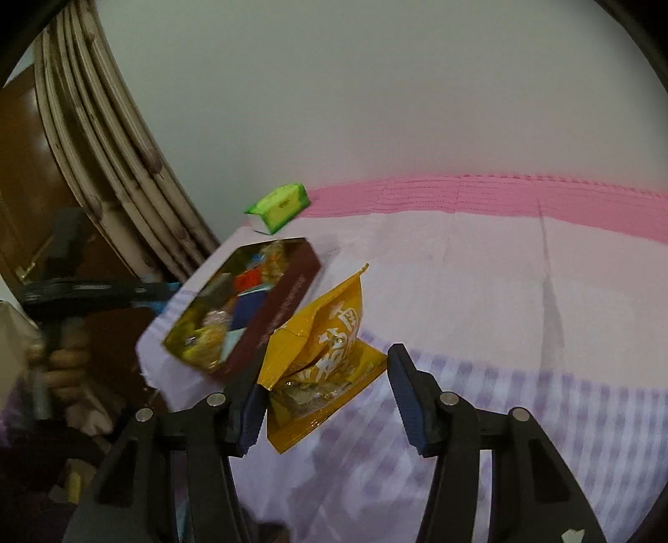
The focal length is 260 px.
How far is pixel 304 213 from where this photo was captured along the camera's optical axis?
62.2cm

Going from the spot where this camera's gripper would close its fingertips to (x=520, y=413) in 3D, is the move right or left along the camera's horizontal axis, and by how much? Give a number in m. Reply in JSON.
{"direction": "right", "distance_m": 0.061}

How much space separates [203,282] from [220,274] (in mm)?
186

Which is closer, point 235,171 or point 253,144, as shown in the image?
point 253,144

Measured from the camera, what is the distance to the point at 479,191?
42.3 centimetres

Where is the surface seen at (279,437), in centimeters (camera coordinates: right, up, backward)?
(-2.4, -7.1, -10.1)

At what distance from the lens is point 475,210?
0.390 m

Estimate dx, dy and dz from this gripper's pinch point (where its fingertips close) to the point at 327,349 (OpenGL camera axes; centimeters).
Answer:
(-0.4, 0.7, 2.0)

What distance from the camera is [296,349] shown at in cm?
10.2

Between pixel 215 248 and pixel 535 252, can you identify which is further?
pixel 215 248

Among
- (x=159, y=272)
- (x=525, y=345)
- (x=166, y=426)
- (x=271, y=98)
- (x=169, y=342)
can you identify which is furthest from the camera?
(x=159, y=272)

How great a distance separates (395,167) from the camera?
52.3 centimetres

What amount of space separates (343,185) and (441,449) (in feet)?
2.103

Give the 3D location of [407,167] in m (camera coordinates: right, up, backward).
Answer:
(0.162, 0.249, -0.507)

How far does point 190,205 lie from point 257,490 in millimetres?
1214

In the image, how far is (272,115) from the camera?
21.80 inches

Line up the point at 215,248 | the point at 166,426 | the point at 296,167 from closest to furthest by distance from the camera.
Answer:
1. the point at 166,426
2. the point at 296,167
3. the point at 215,248

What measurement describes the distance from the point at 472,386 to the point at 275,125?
69.0 centimetres

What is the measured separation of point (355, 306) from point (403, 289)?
0.224m

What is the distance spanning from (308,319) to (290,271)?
0.862ft

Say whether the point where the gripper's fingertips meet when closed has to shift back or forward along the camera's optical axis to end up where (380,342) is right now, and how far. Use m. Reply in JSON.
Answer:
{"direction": "forward", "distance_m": 0.158}

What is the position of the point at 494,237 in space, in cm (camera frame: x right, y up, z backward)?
(24.5, 6.7, -33.1)

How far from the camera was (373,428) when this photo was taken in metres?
0.217

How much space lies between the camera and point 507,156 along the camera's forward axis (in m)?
0.363

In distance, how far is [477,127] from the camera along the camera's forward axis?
0.361 metres

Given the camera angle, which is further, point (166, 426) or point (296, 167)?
point (296, 167)

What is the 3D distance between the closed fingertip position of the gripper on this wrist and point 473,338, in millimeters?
189
